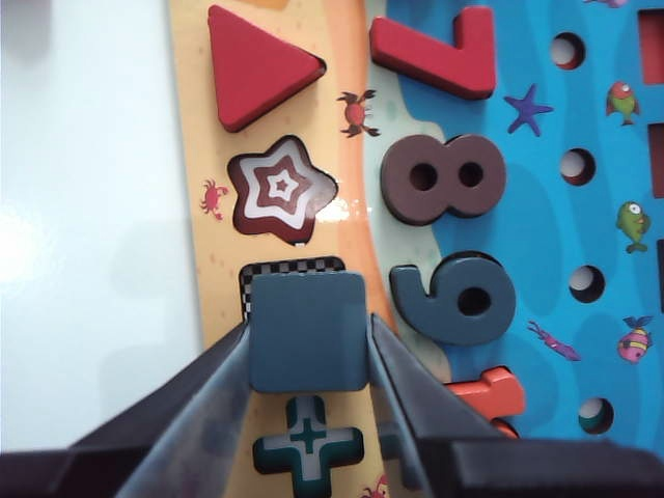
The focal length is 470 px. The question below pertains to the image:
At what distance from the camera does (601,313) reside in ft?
0.468

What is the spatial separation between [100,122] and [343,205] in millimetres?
72

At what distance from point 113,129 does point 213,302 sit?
0.184 ft

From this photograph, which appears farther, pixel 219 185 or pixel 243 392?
pixel 219 185

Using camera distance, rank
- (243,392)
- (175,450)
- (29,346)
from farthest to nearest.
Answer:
(29,346)
(243,392)
(175,450)

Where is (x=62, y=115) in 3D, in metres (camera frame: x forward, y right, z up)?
(0.130, -0.075, 0.036)

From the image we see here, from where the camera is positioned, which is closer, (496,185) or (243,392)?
(243,392)

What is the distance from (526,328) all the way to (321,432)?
2.69 inches

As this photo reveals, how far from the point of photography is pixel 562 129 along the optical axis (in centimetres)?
13.9

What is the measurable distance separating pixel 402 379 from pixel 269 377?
0.038m

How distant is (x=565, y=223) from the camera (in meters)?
0.140

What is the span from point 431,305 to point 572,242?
0.047 metres

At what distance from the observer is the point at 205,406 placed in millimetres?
83

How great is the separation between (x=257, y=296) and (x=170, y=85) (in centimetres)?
6.8

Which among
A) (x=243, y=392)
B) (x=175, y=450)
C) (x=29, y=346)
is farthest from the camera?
(x=29, y=346)

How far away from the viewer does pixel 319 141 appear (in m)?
0.134

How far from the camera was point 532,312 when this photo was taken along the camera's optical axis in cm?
14.1

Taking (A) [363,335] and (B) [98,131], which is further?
(B) [98,131]

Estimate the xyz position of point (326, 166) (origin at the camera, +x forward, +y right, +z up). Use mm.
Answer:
(135, -3, 23)

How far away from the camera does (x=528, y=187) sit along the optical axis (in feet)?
0.454

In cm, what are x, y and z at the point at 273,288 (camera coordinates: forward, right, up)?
(11.4, -1.6, -1.0)

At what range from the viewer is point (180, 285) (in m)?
0.139

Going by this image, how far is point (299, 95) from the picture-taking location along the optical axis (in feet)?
0.436
